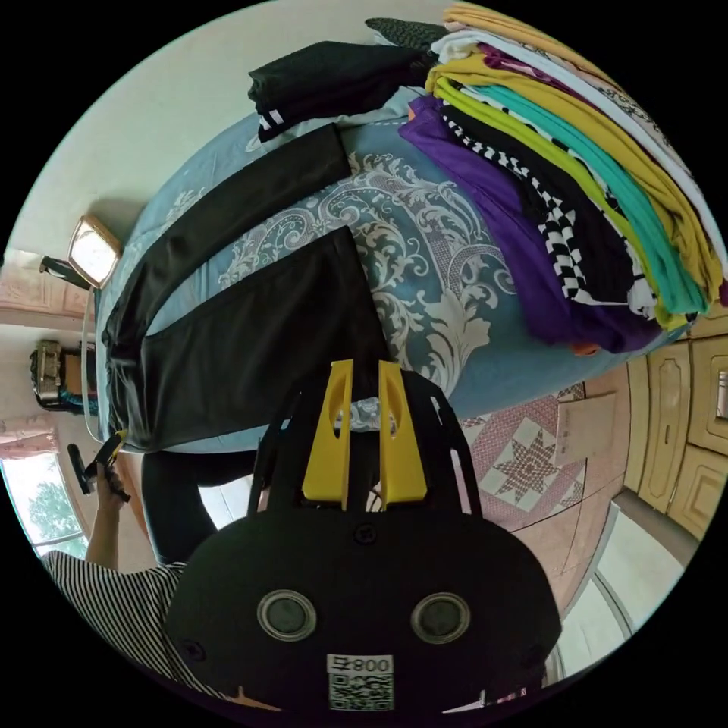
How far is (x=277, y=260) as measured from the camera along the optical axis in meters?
0.222

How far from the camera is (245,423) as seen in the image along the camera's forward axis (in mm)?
223

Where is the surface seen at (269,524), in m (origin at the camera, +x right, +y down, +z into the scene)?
(-0.026, 0.041, 0.044)

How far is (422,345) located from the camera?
0.186m

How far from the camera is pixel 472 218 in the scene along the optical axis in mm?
178

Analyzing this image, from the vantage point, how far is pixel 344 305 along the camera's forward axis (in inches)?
7.80

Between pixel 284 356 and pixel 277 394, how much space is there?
0.041m

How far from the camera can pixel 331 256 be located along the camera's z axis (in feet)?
0.656

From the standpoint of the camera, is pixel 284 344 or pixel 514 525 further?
pixel 514 525

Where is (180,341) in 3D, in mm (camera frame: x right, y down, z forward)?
(-304, -47, 264)

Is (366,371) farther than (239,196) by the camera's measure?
No

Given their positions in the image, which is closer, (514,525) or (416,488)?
(416,488)

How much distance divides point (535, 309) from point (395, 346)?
0.128 metres

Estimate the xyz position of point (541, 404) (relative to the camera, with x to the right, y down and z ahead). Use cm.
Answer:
(61.2, 11.8, 59.1)

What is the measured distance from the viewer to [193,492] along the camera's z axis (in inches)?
13.84

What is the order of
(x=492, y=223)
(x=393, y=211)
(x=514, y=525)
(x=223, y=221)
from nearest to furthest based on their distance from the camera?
1. (x=492, y=223)
2. (x=393, y=211)
3. (x=223, y=221)
4. (x=514, y=525)

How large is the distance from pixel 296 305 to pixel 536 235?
9.20 inches

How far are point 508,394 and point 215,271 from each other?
41.7cm

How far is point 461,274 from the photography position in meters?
0.178

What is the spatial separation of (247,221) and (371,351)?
0.888ft

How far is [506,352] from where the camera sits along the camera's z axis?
0.557 feet

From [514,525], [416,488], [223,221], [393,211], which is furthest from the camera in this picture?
[514,525]

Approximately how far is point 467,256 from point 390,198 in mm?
113
